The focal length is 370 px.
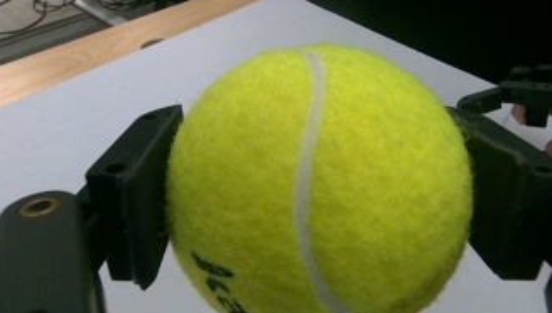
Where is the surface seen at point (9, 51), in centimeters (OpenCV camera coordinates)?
(-113.7, -44.7, 158.8)

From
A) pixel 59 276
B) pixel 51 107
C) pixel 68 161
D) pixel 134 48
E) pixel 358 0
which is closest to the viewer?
pixel 59 276

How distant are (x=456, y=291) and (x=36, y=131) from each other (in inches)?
15.05

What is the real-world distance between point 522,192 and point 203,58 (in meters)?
0.421

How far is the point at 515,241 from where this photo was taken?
78 mm

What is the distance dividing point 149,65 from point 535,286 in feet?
1.427

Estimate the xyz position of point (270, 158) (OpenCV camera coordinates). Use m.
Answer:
(-0.001, 0.000, 0.065)

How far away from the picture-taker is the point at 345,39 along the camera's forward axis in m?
0.533

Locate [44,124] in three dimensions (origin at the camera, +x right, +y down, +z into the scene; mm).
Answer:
(-215, -30, 344)

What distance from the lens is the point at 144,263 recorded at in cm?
8.1

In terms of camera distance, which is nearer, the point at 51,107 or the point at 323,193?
the point at 323,193

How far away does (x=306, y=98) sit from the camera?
0.067 metres

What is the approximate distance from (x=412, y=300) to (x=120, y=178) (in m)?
0.062

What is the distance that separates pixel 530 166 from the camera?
0.074m

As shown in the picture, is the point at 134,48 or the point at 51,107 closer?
the point at 51,107

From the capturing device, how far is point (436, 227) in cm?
6.8

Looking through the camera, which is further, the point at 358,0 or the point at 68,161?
the point at 358,0

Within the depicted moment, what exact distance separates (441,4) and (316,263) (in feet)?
3.848

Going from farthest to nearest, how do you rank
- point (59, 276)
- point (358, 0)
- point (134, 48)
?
point (358, 0), point (134, 48), point (59, 276)

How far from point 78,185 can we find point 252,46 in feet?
0.927

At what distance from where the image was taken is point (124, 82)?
40.1cm

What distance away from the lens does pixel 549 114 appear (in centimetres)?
33.8

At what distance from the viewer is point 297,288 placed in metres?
0.066
